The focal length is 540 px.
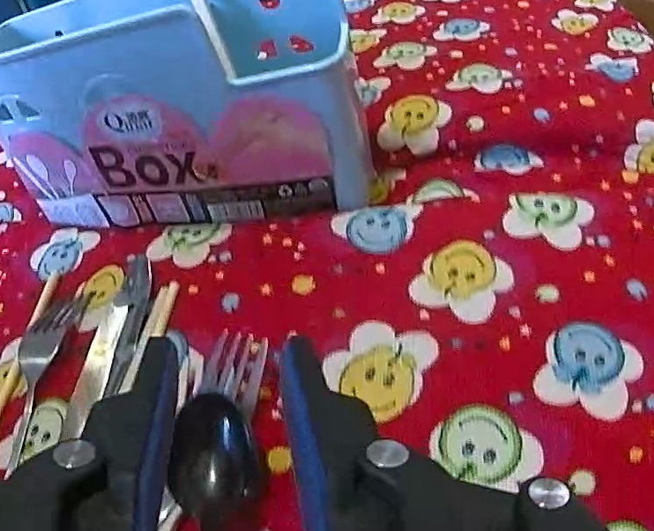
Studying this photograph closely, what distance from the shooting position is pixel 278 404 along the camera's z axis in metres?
0.181

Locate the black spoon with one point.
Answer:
(213, 453)

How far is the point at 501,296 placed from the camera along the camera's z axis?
0.193 m

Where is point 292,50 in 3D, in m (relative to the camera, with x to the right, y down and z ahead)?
(-0.015, -0.104, 0.249)

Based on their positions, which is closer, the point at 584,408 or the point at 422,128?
the point at 584,408

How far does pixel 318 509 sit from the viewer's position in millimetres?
79

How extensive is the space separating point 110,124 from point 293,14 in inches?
3.92

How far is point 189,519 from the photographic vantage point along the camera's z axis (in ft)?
0.508

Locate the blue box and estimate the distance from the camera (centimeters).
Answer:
(172,125), 21.5 centimeters

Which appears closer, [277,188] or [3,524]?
[3,524]

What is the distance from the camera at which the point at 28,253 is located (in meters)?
0.261

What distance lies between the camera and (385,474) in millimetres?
81

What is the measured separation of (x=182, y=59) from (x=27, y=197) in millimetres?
208

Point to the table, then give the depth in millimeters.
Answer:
(577, 310), 182 millimeters

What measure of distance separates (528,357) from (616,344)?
34 millimetres

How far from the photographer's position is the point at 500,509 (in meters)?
0.075

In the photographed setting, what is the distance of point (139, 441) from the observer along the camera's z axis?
8.2cm

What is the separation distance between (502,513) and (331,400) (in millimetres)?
42

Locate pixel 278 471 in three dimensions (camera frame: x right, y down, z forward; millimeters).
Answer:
(-14, 66, 164)

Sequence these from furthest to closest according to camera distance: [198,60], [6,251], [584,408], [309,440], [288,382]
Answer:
[6,251]
[198,60]
[584,408]
[288,382]
[309,440]
